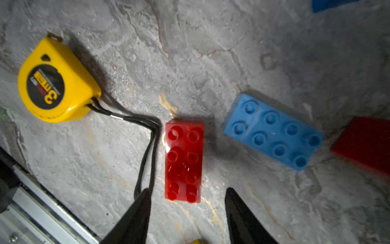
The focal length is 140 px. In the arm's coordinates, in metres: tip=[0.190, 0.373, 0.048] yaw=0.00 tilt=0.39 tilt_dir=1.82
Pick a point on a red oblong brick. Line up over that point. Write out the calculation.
Red oblong brick: pixel (183, 160)
Going straight down, the gripper lands at: (192, 182)
Error right in the picture ≈ -0.008 m
Error up in the picture ≈ 0.017 m
Picture right, in the arm's axes = (cos(yaw), sin(yaw)) = (cos(0.00), sin(0.00)) = (1.000, 0.000)
Picture up, in the arm's axes = (-sin(yaw), cos(yaw)) = (0.000, 1.000)
Move = error right * picture right + error up * picture up = -0.008 * (1.000, 0.000) + 0.017 * (0.000, 1.000) = (-0.008, 0.017) m
Goal = tip + move = (0.190, 0.373) + (-0.008, 0.017) = (0.182, 0.390) m
Distance to move = sqrt((-0.008)^2 + 0.017^2) = 0.019 m
Lined up before the move (within 0.02 m)? 0.019 < 0.02, so yes
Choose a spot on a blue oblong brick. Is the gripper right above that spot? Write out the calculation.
Blue oblong brick: pixel (272, 131)
Going straight down, the gripper lands at: (192, 182)
Error right in the picture ≈ 0.059 m
Error up in the picture ≈ 0.042 m
Picture right, in the arm's axes = (cos(yaw), sin(yaw)) = (cos(0.00), sin(0.00)) = (1.000, 0.000)
Picture up, in the arm's axes = (-sin(yaw), cos(yaw)) = (0.000, 1.000)
Move = error right * picture right + error up * picture up = 0.059 * (1.000, 0.000) + 0.042 * (0.000, 1.000) = (0.059, 0.042) m
Goal = tip + move = (0.190, 0.373) + (0.059, 0.042) = (0.249, 0.415) m
Distance to move = sqrt(0.059^2 + 0.042^2) = 0.072 m
Lined up (within 0.02 m)? 0.072 >= 0.02, so no
